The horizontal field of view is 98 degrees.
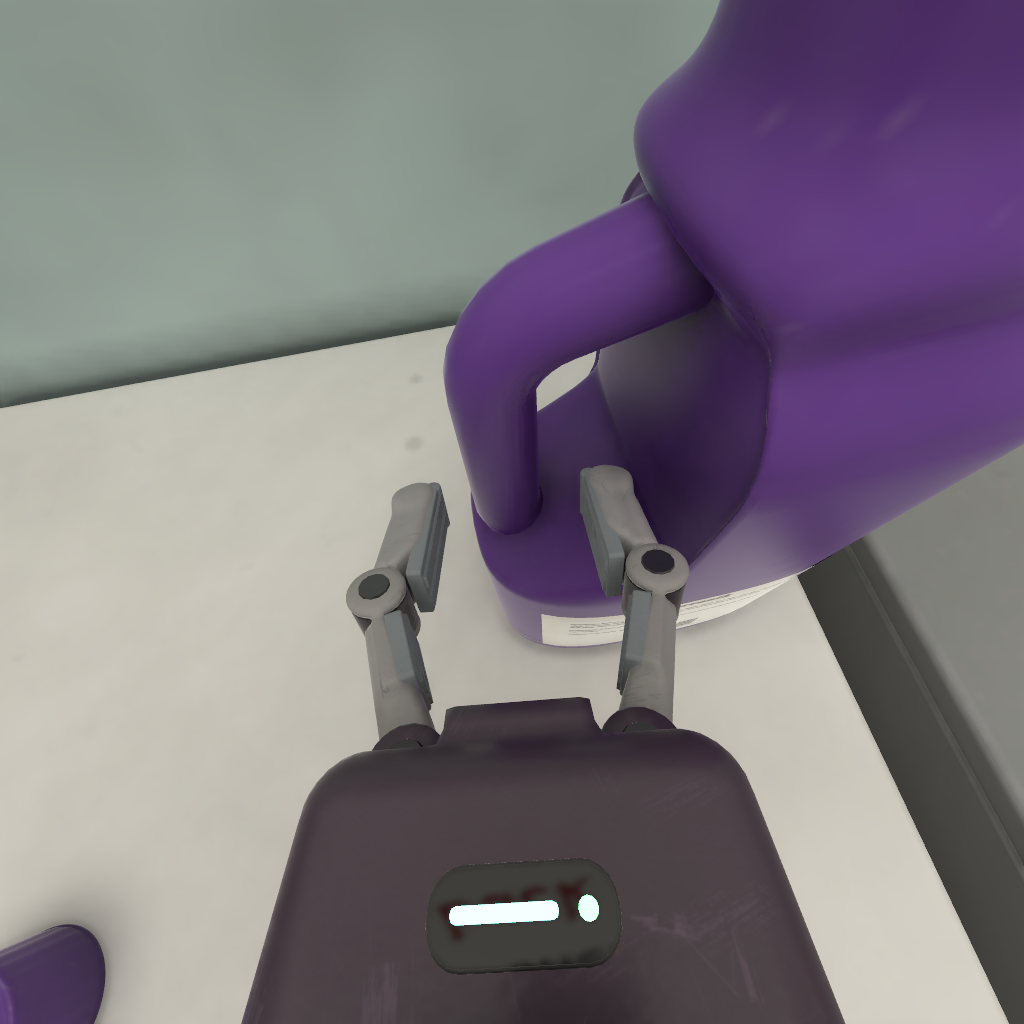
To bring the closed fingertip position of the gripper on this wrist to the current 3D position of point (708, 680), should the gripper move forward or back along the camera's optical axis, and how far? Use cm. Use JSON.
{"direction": "forward", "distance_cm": 12.8}

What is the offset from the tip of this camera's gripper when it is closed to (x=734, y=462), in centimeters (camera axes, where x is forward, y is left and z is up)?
(-3.1, -4.5, 1.1)

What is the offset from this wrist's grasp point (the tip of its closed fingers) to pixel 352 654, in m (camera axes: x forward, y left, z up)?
(0.148, 0.098, -0.086)

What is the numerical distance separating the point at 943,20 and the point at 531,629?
209 millimetres

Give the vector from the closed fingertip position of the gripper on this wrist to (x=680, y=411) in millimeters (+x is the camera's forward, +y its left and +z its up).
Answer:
(-17, -39, 25)

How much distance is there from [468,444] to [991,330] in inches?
4.01

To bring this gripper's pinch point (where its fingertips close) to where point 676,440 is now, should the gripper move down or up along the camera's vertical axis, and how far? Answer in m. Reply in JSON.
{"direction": "up", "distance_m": 0.019}

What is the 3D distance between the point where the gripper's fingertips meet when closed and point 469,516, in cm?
18.5

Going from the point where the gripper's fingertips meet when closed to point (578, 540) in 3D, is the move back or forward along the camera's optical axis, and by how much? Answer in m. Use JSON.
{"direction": "forward", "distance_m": 0.034}

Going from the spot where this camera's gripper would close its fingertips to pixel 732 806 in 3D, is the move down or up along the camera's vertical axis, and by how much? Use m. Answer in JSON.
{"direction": "down", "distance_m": 0.031}

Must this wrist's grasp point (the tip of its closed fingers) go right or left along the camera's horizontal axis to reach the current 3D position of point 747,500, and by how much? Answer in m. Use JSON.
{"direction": "right", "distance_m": 0.047}

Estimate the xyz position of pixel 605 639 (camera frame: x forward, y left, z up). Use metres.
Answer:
(0.229, -0.049, -0.067)

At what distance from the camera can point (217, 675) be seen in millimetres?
269

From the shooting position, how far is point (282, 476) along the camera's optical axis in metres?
0.328

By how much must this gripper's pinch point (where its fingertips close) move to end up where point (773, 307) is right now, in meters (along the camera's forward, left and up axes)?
(-0.056, -0.038, 0.031)

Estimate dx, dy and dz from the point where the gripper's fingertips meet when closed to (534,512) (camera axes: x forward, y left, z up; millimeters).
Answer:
(40, -8, 1)

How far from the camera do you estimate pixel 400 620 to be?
0.290ft

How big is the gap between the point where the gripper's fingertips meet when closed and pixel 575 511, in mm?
44

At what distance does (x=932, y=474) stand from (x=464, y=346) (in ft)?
0.347

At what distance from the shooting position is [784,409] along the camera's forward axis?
2.99 inches
